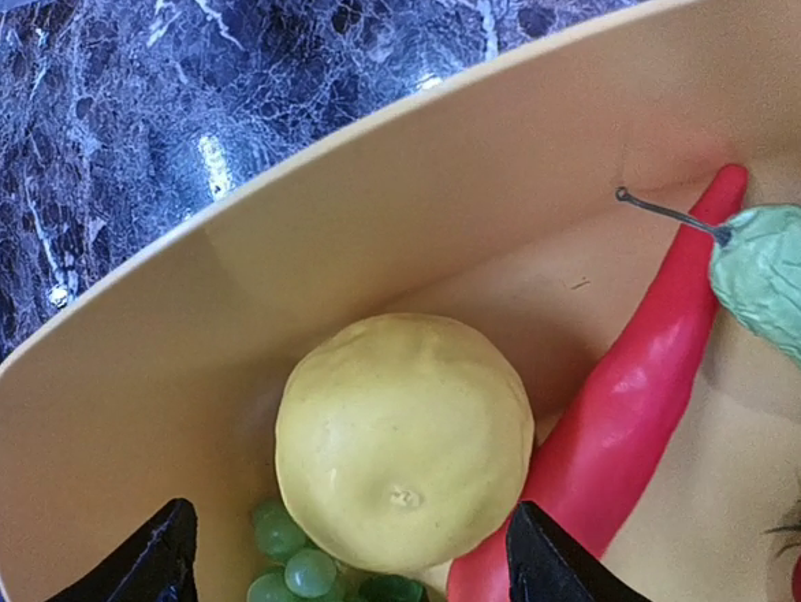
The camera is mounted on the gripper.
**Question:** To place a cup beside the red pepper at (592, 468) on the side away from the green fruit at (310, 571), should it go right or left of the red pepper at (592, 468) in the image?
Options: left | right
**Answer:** right

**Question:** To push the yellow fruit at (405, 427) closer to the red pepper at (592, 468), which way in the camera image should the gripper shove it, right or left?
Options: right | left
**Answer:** right

